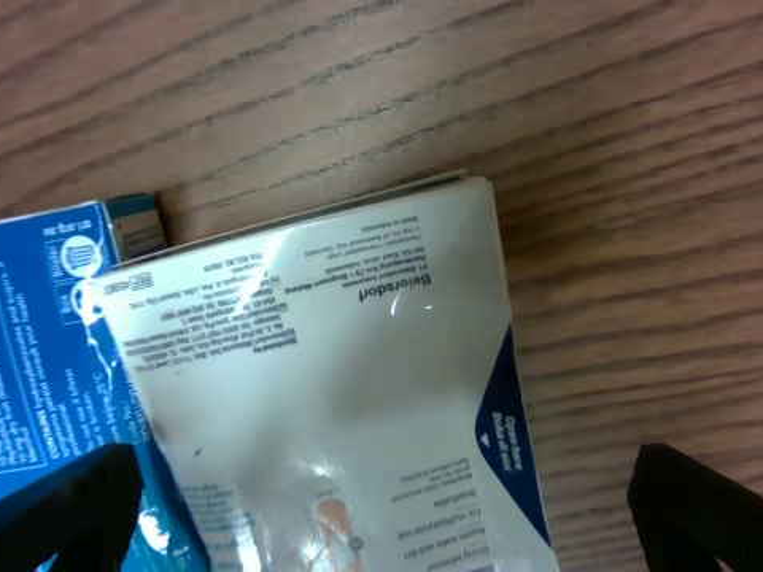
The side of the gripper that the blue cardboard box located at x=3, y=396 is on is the left.
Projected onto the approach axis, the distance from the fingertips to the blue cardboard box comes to 2.3 cm.
